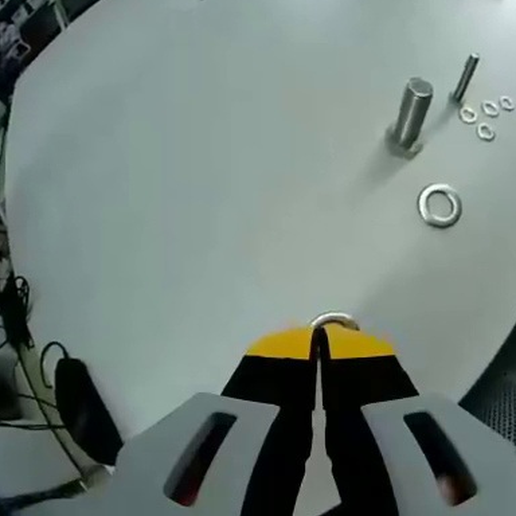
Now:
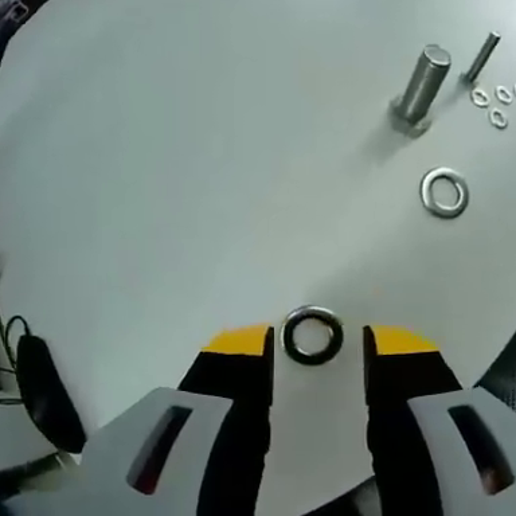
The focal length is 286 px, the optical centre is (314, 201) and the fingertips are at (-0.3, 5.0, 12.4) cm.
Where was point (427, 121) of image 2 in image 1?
[419, 144]
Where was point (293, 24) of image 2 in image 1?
[292, 61]
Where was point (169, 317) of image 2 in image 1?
[200, 335]
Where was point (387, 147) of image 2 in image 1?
[386, 170]
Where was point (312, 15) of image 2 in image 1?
[308, 50]
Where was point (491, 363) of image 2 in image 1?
[489, 362]
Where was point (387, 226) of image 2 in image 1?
[390, 240]
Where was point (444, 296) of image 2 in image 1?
[444, 298]
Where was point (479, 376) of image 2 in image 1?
[477, 376]
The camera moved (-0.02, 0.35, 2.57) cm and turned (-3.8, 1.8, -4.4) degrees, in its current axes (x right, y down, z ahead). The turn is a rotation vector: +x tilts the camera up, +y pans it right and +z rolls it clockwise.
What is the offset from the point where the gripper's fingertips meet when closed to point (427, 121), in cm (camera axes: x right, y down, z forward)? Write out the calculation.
Match in image 1: (419, 144)
Lens distortion: too large to triangulate
Depth by eye: about 18.7 cm
Right of the camera: about 8.1 cm
Down from the camera: about -5.7 cm
Offset = (right, down, depth) - fingertips = (8.1, -5.7, 18.7) - (-0.3, 5.0, 12.4) = (8.4, -10.7, 6.3) cm
Would closing now pinch that exact spot? no
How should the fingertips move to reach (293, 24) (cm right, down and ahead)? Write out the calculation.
Match in image 1: (292, 61)
Lens distortion: too large to triangulate
Depth by eye: about 23.5 cm
Right of the camera: about -2.0 cm
Down from the camera: about -16.9 cm
Offset = (right, down, depth) - fingertips = (-2.0, -16.9, 23.5) - (-0.3, 5.0, 12.4) = (-1.7, -21.9, 11.1) cm
Would closing now pinch that exact spot? no
